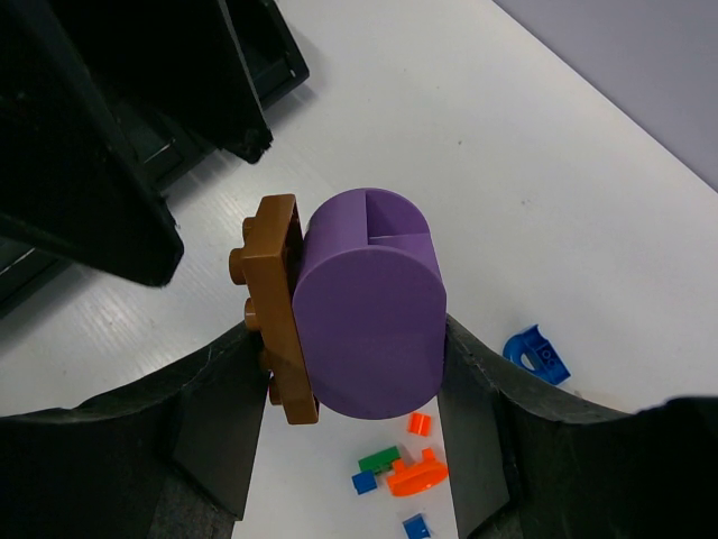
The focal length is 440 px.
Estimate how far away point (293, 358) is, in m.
0.12
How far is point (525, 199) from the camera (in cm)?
40.3
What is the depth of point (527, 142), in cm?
41.7
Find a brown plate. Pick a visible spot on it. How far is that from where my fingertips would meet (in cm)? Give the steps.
Where the fingertips would meet: pixel (351, 321), depth ≈ 14.9 cm
Brown plate: pixel (279, 308), depth ≈ 10.9 cm
Ahead = object depth − fingertip depth = 10.9 − 14.9 = -4.0 cm
Right of the fingertips ≈ -1.6 cm
Down from the fingertips ≈ -0.8 cm
Total distance = √(ahead² + right² + down²) = √((-4.0)² + (-1.6)² + (-0.8)²) = 4.4 cm
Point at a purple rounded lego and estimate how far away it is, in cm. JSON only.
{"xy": [370, 304], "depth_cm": 10.8}
